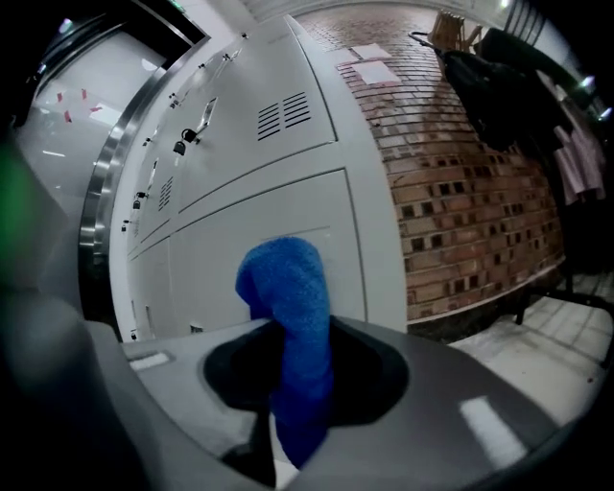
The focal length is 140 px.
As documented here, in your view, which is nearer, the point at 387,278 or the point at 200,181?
the point at 387,278

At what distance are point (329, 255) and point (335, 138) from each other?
0.107 metres

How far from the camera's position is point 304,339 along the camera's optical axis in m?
0.081

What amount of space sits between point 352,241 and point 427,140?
124 millimetres

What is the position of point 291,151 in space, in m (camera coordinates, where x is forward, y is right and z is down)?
(0.128, -0.017, -0.093)

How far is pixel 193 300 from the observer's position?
166 millimetres

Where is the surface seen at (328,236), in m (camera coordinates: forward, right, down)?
(0.112, 0.016, -0.007)

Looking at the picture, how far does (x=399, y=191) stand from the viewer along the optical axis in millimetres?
103

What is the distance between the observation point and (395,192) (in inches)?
4.10

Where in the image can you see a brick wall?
(471, 192)

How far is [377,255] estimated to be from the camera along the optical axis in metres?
0.100

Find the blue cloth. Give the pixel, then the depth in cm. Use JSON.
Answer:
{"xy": [286, 287], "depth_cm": 8.7}

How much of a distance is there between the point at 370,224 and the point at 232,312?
0.161 m

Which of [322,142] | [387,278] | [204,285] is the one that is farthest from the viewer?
[204,285]

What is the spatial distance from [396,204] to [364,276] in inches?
2.48

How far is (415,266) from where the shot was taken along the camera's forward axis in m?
0.097

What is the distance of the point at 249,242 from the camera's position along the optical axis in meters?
0.136

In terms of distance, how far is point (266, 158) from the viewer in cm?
13.7

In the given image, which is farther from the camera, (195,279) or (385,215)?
(195,279)
